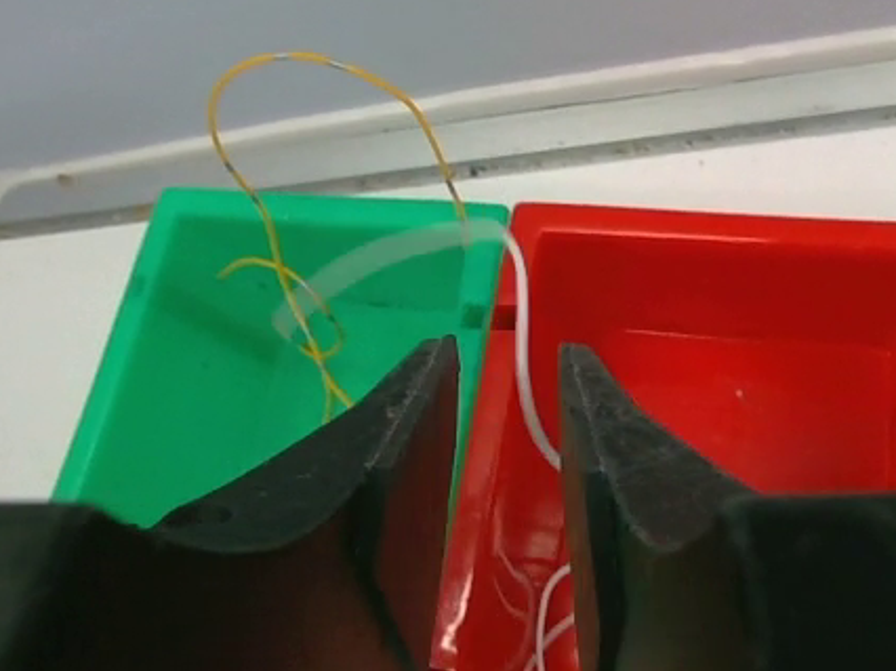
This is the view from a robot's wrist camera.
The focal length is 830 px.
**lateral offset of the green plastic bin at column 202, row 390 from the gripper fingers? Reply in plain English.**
10.6 centimetres to the left.

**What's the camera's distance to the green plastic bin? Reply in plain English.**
I'd estimate 27.3 centimetres.

